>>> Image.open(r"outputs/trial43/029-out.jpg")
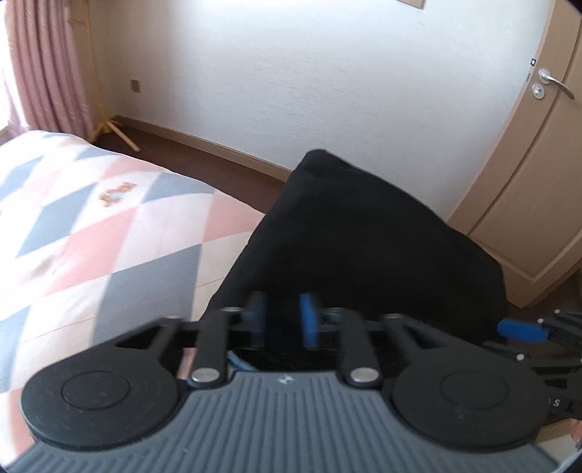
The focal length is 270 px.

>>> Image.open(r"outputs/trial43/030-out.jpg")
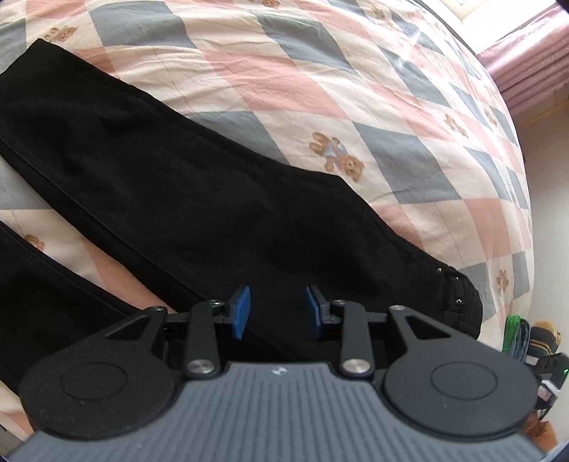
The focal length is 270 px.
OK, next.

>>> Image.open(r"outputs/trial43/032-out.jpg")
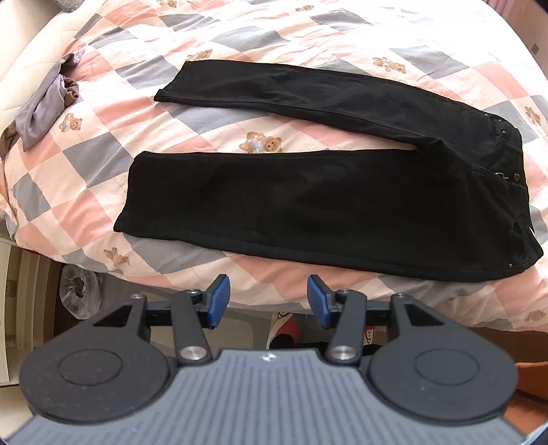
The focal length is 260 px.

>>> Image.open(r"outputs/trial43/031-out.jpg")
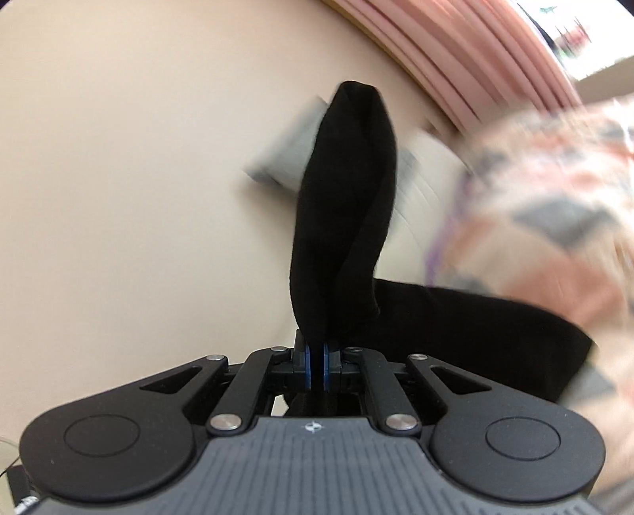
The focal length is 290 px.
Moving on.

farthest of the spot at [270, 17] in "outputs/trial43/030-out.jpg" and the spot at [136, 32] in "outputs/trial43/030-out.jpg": spot at [270, 17] in "outputs/trial43/030-out.jpg"
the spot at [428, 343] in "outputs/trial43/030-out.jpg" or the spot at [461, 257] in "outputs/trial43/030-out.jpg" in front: spot at [428, 343] in "outputs/trial43/030-out.jpg"
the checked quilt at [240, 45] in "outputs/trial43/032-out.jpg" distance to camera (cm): 49.4
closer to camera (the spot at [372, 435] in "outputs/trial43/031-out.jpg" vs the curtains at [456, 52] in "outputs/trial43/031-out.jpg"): spot at [372, 435] in "outputs/trial43/031-out.jpg"
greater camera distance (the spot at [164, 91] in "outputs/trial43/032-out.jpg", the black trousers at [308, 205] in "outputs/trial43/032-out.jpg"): spot at [164, 91] in "outputs/trial43/032-out.jpg"
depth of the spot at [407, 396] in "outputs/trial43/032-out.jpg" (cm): 4.2
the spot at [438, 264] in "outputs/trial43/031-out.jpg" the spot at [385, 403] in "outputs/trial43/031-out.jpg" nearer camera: spot at [385, 403] in "outputs/trial43/031-out.jpg"
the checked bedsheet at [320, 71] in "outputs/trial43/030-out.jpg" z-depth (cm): 34.4
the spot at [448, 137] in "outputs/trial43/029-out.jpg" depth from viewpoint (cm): 90.8
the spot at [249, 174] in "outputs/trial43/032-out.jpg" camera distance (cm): 38.8
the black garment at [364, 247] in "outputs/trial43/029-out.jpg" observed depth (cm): 22.0
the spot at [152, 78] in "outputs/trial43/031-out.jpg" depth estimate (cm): 56.3
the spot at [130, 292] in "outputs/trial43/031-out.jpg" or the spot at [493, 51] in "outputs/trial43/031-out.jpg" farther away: spot at [493, 51] in "outputs/trial43/031-out.jpg"
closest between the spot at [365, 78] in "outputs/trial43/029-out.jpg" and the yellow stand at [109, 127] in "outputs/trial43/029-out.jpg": spot at [365, 78] in "outputs/trial43/029-out.jpg"
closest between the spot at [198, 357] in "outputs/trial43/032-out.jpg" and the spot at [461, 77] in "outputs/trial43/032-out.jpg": spot at [198, 357] in "outputs/trial43/032-out.jpg"
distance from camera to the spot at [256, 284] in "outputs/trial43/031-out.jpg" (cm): 78.6
